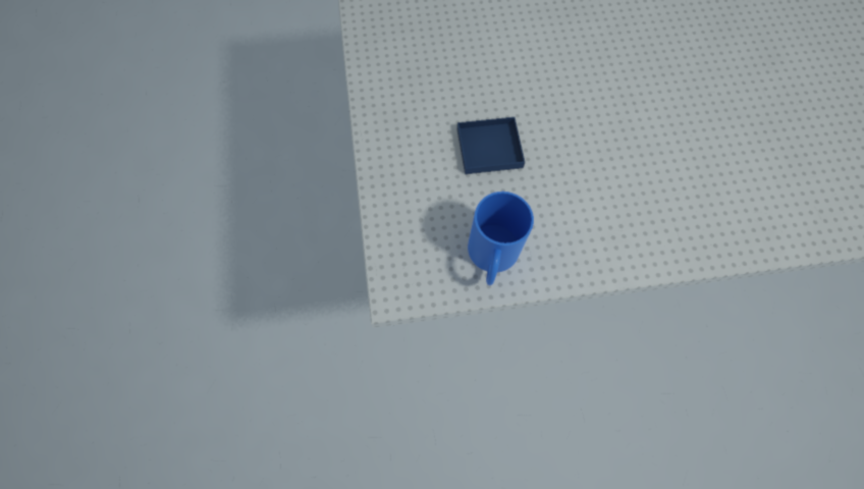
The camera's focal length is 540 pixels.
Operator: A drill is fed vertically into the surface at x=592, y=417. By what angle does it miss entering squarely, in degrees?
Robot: approx. 0°
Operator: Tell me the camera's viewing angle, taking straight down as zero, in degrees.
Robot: approx. 22°
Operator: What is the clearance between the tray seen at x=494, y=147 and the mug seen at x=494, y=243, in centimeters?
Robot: approx. 9cm
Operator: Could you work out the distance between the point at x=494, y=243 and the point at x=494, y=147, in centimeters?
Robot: approx. 23cm
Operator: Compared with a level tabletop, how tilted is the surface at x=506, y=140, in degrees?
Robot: approx. 0°
